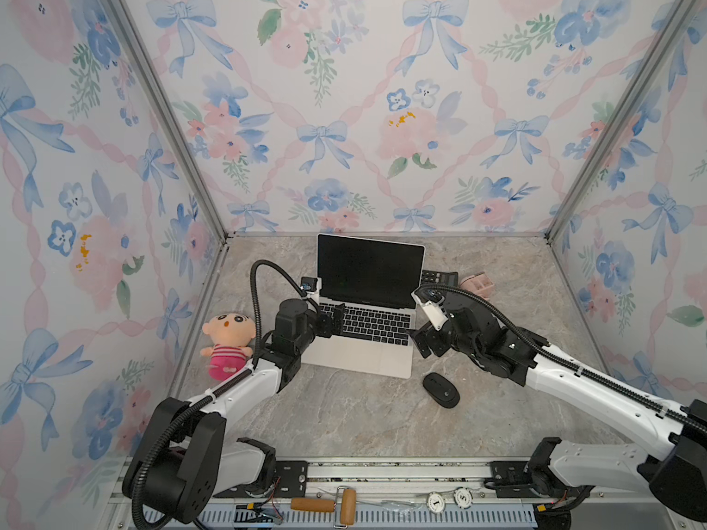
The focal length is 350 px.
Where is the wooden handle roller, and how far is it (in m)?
(345, 500), 0.715 m
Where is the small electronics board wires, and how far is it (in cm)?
(260, 511), 72.8 cm
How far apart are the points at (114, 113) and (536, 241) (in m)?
1.26
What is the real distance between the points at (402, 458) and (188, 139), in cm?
100.7
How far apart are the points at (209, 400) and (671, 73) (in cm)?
114.1
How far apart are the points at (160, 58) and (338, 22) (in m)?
0.43
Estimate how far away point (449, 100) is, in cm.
90.8
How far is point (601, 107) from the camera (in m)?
0.91
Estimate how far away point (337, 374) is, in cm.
90.8
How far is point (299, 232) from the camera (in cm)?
123.5
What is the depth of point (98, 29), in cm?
70.1
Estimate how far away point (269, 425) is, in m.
0.83
